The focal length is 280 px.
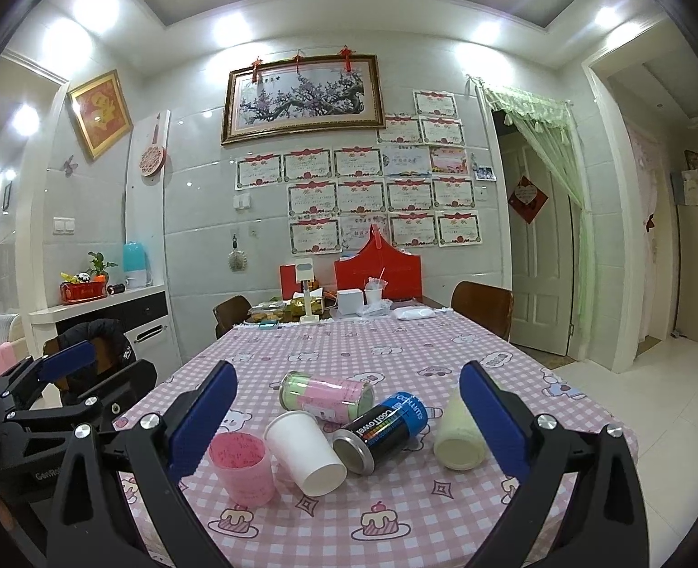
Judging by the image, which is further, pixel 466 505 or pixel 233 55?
pixel 233 55

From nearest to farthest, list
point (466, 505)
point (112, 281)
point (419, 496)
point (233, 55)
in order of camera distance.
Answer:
point (466, 505) → point (419, 496) → point (112, 281) → point (233, 55)

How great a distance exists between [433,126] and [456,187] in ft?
1.314

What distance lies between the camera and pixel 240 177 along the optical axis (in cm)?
144.3

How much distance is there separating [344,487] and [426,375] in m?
0.316

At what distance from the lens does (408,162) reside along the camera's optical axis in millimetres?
1462

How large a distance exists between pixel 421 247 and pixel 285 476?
1411 millimetres

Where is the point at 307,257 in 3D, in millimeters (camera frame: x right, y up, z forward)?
(-224, 147, 1508)

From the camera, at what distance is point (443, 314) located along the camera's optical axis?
3.164ft

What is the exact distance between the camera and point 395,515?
203mm

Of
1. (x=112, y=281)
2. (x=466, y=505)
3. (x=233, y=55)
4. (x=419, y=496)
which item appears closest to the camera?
(x=466, y=505)

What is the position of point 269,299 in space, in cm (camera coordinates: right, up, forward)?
(-44.6, -8.5, 152.5)

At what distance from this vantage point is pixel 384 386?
0.500 meters

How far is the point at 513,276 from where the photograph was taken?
2281 millimetres

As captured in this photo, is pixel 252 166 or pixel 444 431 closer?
pixel 444 431

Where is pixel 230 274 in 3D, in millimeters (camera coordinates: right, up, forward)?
(-676, 53, 1505)

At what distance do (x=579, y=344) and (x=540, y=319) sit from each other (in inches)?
17.88

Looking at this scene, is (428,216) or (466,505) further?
(428,216)

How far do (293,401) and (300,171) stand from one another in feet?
4.407

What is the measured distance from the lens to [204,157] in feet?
4.644

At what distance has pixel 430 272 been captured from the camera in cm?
153.9

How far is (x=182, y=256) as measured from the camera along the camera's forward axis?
1482 mm

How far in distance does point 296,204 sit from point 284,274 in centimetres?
40.0
